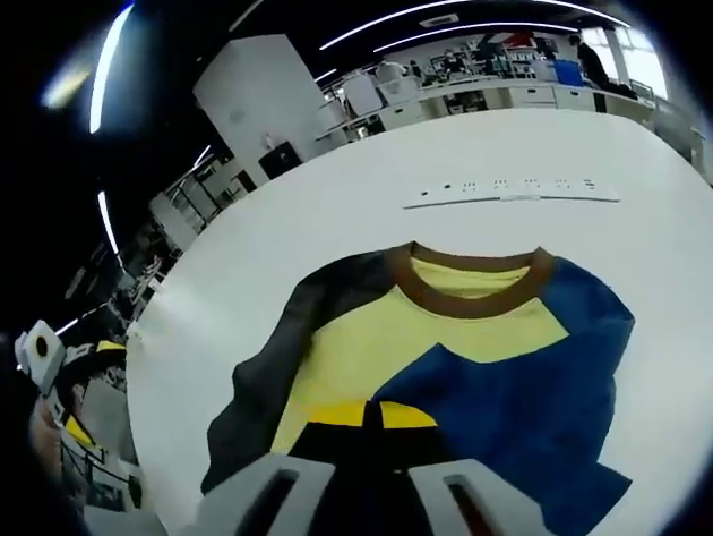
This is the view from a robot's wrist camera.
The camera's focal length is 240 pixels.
> From where this photo was taken, how far away is the long white strip seen at (514, 193)?
[A] 1.688 m
[B] 0.868 m
[C] 0.229 m
[D] 0.446 m
C
> Can you tell how far the spot at pixel (490, 280) is from the camera?
[A] 0.282 m
[B] 0.055 m
[C] 0.163 m
[D] 0.095 m
C
> The blue sleeve seen at (537, 406) vs the grey sleeve seen at (276, 360), which is nearer the lens?
[A] the grey sleeve
[B] the blue sleeve
B
> What's nearer the camera in this picture, the spot at pixel (508, 465) or the shirt seen at (412, 338)?
[A] the spot at pixel (508, 465)
[B] the shirt seen at (412, 338)
A
> How far does the shirt seen at (412, 338) sit from the long white strip seen at (514, 193)?
[A] 0.870 m
[B] 0.215 m
[C] 0.107 m
[D] 0.432 m
B
> Which is nearer to the camera, would you say: the spot at pixel (357, 94) or the spot at pixel (441, 232)?
[A] the spot at pixel (357, 94)
[B] the spot at pixel (441, 232)
B
> How far away from the viewer does the spot at pixel (266, 272) sit?
[A] 0.176 m
[B] 0.363 m
[C] 0.253 m
[D] 0.521 m
B
> Can you tell me whether the spot at pixel (309, 102) or the spot at pixel (175, 381) is closer to the camera?
[A] the spot at pixel (309, 102)
[B] the spot at pixel (175, 381)
B
